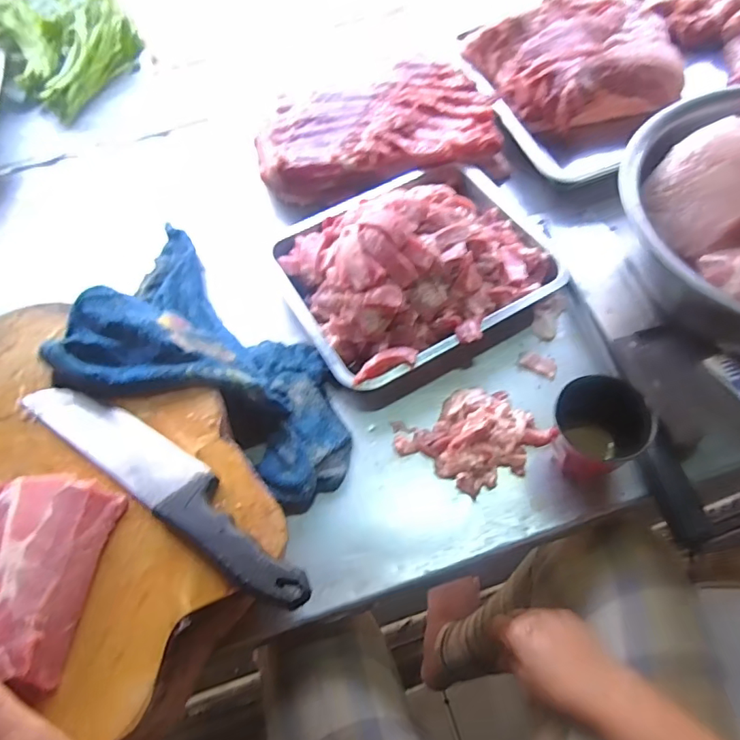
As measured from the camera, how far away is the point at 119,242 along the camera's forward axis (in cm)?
76.6

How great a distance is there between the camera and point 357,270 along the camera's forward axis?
55.4 centimetres

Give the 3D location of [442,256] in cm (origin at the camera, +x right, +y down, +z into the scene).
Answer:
(8.1, -12.5, 57.2)

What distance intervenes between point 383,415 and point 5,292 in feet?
1.74

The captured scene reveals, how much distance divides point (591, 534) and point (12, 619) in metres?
0.49

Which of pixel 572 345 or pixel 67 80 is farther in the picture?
pixel 67 80

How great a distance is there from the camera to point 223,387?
477mm

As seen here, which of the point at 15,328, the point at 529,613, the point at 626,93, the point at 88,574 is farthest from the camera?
the point at 626,93

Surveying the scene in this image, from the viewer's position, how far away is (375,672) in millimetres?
467

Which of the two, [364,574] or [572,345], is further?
[572,345]

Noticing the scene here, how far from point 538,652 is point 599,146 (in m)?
0.71

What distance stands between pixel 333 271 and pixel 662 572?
0.45 m

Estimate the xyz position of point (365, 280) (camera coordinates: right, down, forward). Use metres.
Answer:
(-0.004, -0.094, 0.548)

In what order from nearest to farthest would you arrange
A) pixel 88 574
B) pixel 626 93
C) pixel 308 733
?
pixel 88 574
pixel 308 733
pixel 626 93

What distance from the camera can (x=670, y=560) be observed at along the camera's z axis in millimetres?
459

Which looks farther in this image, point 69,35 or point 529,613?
point 69,35

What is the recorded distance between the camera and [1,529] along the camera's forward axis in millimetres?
374

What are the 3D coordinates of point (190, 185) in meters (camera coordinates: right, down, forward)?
(-0.275, -0.282, 0.821)

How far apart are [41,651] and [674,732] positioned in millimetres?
448

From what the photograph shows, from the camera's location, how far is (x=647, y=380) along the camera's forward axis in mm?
515

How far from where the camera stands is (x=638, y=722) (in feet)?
1.21

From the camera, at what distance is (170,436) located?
0.45 m

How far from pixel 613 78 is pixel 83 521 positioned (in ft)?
2.75
